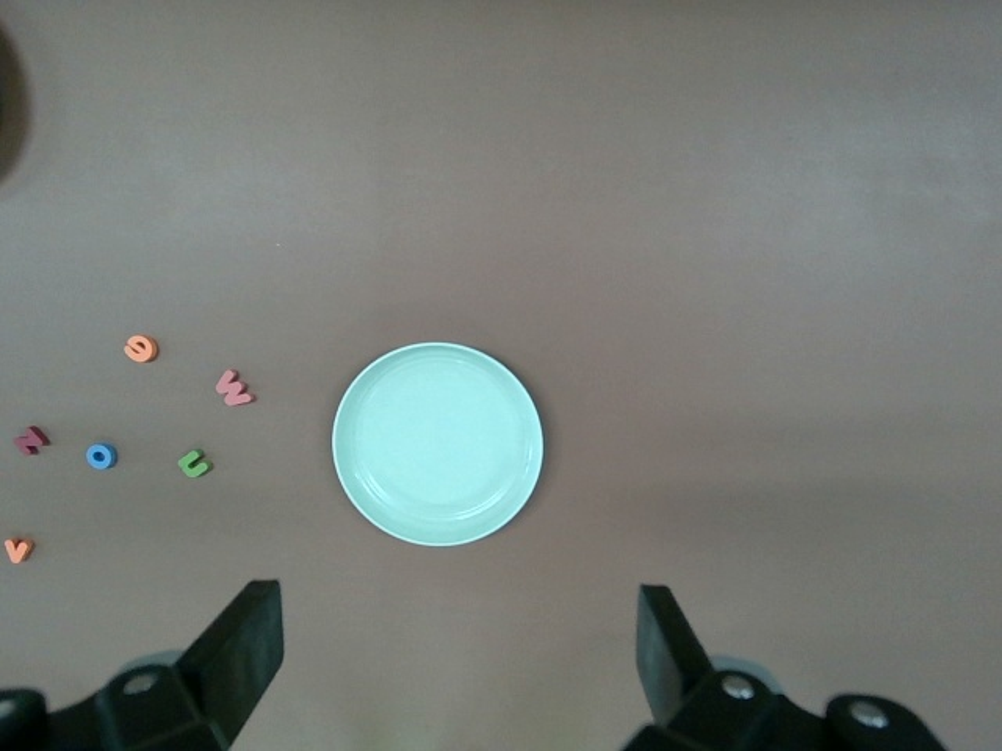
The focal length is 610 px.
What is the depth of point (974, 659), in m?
0.622
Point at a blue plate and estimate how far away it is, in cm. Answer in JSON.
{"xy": [436, 441], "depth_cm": 59.0}
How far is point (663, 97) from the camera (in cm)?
53.8
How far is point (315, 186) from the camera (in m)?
0.556
